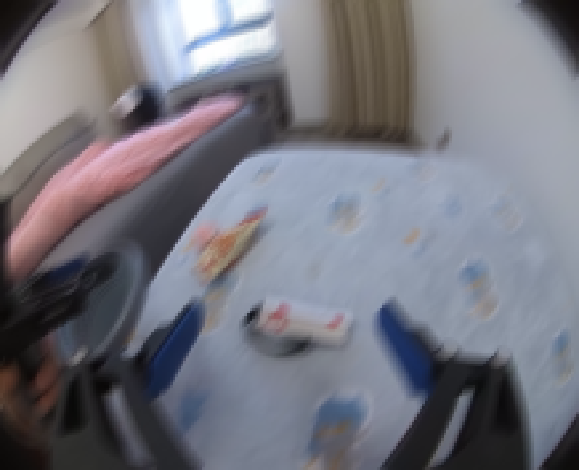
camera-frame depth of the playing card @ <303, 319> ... 19.6 centimeters
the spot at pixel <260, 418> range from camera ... 15.7 centimeters
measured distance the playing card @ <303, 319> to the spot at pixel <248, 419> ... 11.5 centimeters
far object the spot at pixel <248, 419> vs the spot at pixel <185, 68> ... The spot at pixel <185, 68>
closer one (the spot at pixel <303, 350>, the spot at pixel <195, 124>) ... The spot at pixel <303, 350>
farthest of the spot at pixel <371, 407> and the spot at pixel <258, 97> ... The spot at pixel <258, 97>
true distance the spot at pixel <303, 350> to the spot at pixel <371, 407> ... 9.0 centimeters
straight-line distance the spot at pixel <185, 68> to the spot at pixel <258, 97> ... 128.6 centimeters
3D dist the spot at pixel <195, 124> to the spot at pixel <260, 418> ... 89.8 centimeters
